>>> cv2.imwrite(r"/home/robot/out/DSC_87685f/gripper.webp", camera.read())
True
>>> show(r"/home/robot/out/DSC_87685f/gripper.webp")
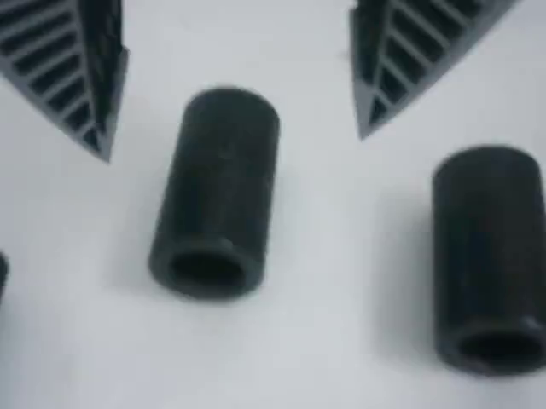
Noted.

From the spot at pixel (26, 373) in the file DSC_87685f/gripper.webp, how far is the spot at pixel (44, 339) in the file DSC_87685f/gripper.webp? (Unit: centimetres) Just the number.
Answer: 3.5
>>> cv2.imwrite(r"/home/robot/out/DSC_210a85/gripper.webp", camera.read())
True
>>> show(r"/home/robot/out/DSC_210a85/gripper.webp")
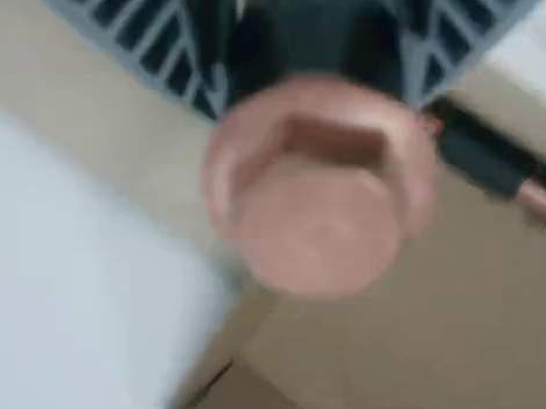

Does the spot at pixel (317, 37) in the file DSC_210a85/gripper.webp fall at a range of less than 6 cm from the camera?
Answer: nope
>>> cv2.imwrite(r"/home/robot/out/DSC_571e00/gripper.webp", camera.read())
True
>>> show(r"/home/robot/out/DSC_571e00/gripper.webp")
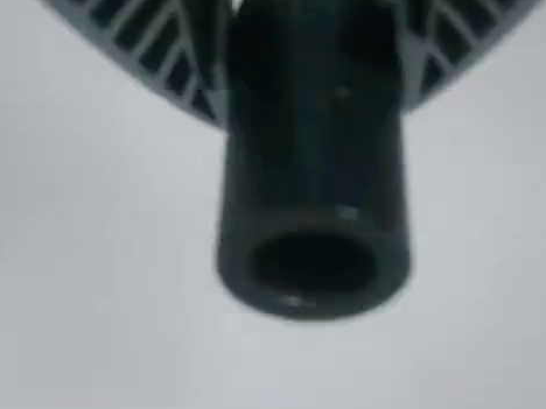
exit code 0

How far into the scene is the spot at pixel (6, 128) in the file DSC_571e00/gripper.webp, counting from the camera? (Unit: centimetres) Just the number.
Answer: 17.6
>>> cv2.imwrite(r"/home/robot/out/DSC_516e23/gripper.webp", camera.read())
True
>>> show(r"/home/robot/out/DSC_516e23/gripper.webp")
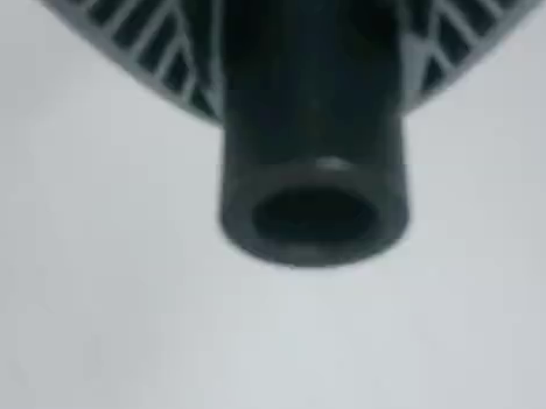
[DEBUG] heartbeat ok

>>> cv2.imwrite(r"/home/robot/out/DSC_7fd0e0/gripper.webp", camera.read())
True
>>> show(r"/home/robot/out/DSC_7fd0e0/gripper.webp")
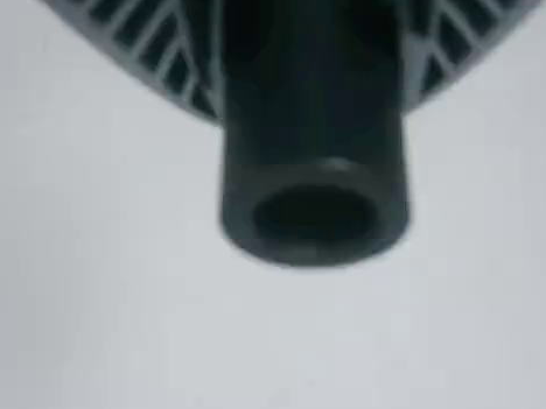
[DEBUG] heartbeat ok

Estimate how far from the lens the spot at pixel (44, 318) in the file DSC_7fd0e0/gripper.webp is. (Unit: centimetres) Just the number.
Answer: 26.4
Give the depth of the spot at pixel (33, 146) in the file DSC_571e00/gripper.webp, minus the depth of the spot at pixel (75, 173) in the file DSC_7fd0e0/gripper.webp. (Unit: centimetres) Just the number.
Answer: -6.1
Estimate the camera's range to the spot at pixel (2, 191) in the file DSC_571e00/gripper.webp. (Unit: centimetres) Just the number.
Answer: 18.8
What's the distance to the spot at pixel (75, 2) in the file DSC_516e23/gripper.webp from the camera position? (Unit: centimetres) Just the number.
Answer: 8.1
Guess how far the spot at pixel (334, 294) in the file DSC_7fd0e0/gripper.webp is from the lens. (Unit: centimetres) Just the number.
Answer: 27.9
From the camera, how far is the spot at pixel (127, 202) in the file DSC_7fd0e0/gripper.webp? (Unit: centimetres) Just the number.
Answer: 24.8
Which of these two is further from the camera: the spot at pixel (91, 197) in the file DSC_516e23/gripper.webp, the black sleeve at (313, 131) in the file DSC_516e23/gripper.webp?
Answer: spot at pixel (91, 197) in the file DSC_516e23/gripper.webp
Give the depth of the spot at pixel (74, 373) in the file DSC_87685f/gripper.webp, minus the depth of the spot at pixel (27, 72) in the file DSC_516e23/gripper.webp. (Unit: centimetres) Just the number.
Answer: 8.2
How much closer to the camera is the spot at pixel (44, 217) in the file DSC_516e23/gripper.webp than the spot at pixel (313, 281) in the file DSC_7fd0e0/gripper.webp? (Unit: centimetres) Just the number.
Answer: 7.0
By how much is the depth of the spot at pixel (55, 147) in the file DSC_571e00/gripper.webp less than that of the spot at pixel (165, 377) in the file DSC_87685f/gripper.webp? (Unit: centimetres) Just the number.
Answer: 7.8
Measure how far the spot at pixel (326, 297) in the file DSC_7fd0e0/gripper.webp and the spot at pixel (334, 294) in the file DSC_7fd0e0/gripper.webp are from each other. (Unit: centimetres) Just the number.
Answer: 0.5
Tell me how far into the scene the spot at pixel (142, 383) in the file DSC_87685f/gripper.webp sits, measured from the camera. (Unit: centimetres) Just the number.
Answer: 26.4
